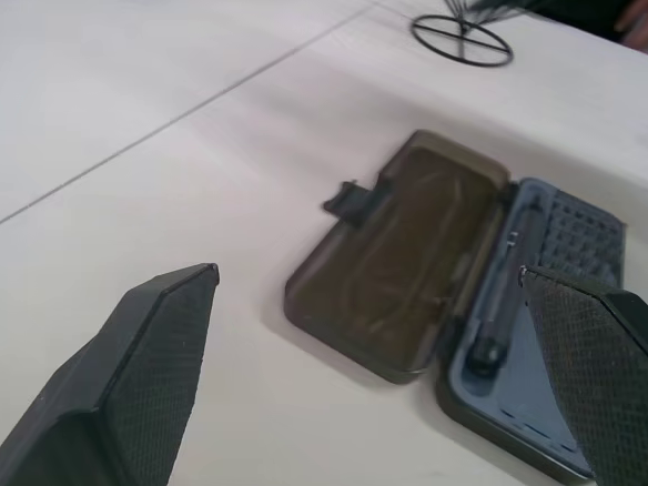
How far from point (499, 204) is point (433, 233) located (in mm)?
69

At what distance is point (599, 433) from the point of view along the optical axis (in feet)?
0.236

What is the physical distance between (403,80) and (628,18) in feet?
1.616

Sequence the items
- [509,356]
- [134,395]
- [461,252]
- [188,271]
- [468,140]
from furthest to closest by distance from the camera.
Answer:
1. [468,140]
2. [461,252]
3. [509,356]
4. [188,271]
5. [134,395]

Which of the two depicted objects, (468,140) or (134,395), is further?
(468,140)

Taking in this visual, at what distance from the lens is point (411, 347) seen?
21.3 centimetres

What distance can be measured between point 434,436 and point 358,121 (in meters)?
0.248

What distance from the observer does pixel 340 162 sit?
31.4cm

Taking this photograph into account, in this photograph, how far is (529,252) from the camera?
264mm

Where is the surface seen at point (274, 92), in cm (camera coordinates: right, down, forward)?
(-4.1, -12.4, 36.5)

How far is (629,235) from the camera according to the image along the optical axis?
329mm

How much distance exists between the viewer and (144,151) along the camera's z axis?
28.6 cm

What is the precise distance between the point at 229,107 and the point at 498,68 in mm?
324

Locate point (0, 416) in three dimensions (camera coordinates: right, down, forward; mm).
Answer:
(-123, 66, 166)

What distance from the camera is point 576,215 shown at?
30.3 cm

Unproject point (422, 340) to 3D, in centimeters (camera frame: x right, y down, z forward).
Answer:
(4.8, 4.8, 21.6)

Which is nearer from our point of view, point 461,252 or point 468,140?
point 461,252

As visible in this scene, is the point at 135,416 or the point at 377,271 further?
the point at 377,271

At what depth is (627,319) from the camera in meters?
0.069

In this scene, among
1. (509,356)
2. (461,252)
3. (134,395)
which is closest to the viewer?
(134,395)

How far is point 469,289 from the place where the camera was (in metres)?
0.241

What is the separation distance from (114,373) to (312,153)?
26.9cm

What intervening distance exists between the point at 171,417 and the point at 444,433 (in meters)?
0.157
